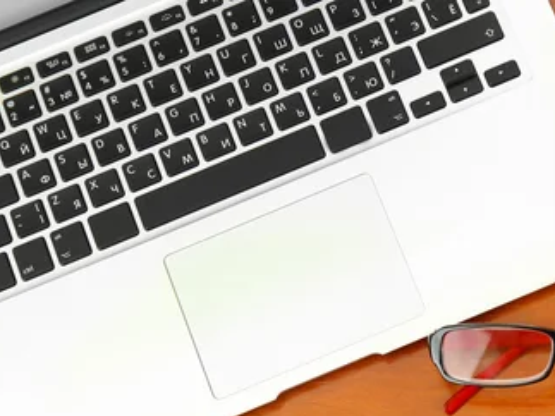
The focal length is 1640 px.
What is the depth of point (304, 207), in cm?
78.8
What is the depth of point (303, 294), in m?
0.781
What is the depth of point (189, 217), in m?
0.787
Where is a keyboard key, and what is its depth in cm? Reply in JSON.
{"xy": [229, 177], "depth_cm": 78.7}
